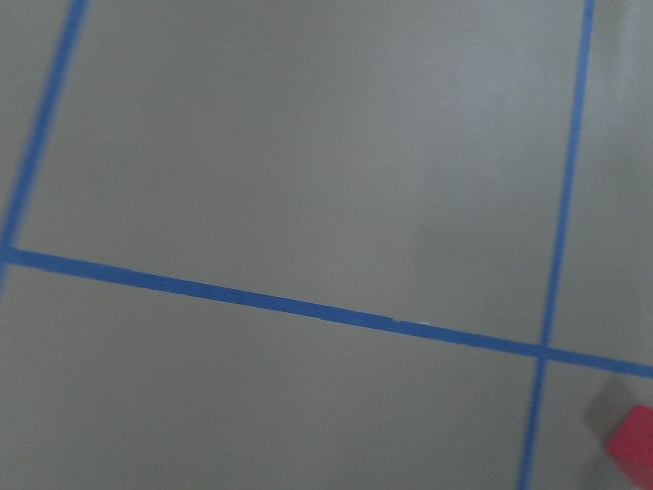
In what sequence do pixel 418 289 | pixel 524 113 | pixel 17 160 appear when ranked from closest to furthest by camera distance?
1. pixel 17 160
2. pixel 418 289
3. pixel 524 113

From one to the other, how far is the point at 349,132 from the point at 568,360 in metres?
0.26

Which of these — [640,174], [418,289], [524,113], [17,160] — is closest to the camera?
[17,160]

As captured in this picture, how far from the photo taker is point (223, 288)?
0.33m

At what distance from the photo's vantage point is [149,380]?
311 millimetres

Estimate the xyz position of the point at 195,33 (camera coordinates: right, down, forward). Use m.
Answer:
(-0.092, -0.150, 0.332)

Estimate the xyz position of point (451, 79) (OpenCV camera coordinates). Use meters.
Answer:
(0.101, -0.135, 0.382)

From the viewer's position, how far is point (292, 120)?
346mm

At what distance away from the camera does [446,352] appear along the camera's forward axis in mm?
366

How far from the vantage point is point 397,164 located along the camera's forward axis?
0.36 metres

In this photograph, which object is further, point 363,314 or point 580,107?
point 580,107

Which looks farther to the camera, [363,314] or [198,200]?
[363,314]

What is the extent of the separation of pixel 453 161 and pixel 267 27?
0.17 metres

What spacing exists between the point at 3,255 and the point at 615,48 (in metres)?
0.52

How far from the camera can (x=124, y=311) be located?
1.017 feet

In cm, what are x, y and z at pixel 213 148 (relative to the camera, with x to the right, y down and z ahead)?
(-7.9, -6.9, 33.0)

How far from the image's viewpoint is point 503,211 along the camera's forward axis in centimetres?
38.6

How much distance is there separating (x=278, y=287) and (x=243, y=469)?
125mm

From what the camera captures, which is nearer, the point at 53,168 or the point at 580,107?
the point at 53,168

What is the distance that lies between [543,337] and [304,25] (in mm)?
311

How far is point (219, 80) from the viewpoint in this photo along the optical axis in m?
0.33

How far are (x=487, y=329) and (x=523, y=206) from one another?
106 mm

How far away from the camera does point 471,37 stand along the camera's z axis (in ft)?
1.28
